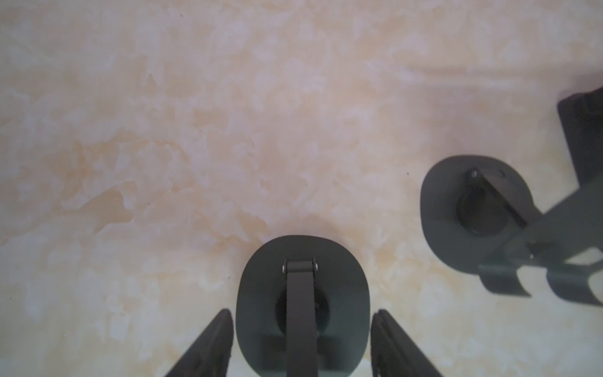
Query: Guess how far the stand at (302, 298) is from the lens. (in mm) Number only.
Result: 120
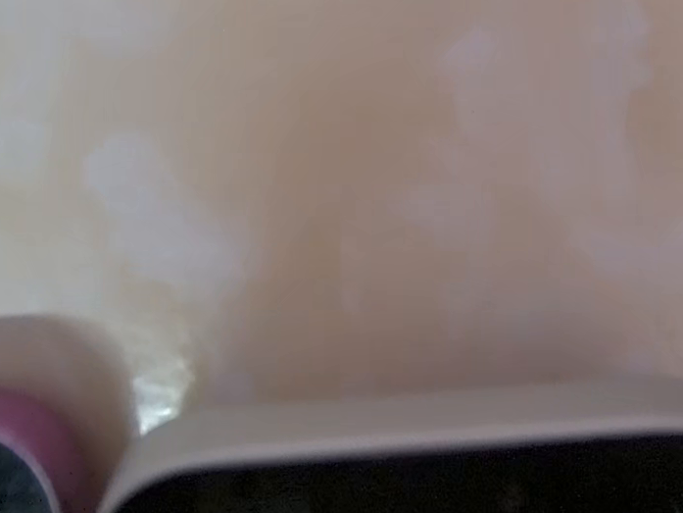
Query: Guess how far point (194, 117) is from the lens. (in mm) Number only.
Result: 87
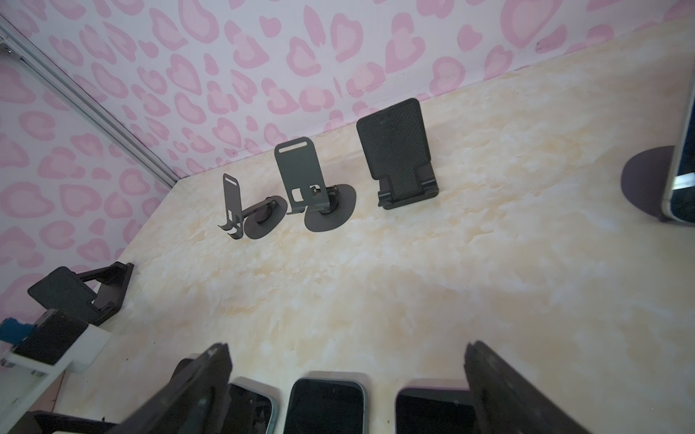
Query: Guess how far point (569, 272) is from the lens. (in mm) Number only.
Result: 192
